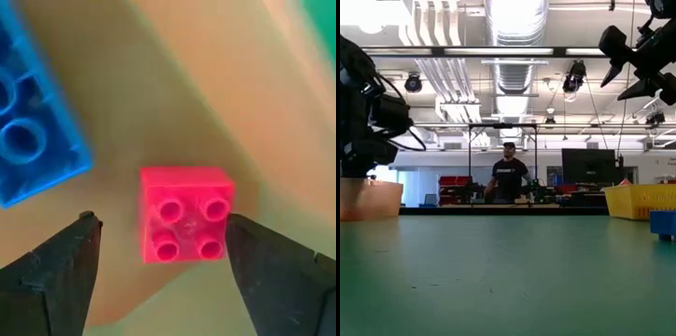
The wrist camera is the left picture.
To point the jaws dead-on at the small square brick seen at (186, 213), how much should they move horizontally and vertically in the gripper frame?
right 0.3 inches, up 0.1 inches

